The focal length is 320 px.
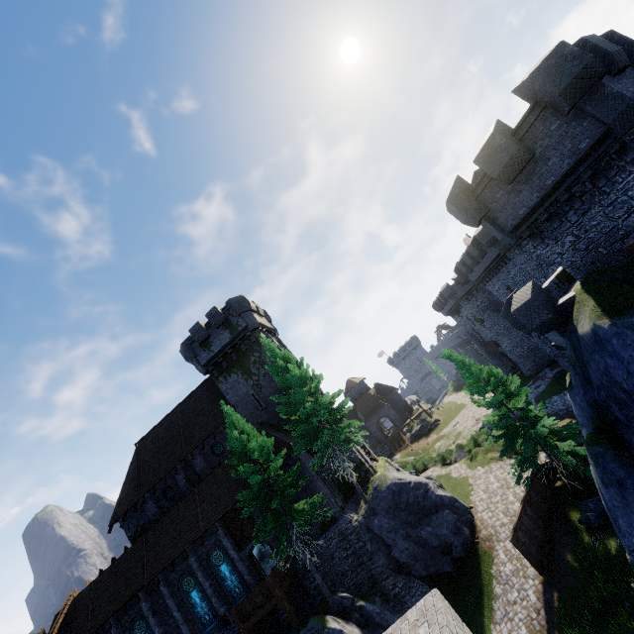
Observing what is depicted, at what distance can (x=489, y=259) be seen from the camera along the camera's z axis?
32.6 metres

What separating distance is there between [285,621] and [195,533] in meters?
8.68

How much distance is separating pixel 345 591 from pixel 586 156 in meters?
26.8

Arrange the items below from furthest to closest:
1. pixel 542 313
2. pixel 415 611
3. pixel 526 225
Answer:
pixel 542 313, pixel 526 225, pixel 415 611

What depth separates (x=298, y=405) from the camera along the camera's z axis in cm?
2222

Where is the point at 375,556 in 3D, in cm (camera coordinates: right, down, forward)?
(366, 1486, 1969)

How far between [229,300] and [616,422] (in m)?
27.3

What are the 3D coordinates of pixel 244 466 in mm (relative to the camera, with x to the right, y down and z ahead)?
(-4884, 10001, 21266)

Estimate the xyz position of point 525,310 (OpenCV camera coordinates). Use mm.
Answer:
(10098, -312, 15352)

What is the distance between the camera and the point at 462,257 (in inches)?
1412

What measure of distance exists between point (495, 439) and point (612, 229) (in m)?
13.4

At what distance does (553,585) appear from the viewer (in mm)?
15320

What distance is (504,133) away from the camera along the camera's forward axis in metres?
12.6

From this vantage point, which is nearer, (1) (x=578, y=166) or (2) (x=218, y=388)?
(1) (x=578, y=166)

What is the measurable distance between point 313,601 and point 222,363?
1916 centimetres

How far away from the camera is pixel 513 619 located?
1551 cm

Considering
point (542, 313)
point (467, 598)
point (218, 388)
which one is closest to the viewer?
point (542, 313)

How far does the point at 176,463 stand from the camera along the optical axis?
2852cm

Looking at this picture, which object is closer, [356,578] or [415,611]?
[415,611]

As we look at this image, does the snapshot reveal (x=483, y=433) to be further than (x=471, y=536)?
Yes

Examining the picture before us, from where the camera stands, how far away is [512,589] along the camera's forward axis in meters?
16.5

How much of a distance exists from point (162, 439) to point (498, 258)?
37812mm

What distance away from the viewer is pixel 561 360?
114 feet
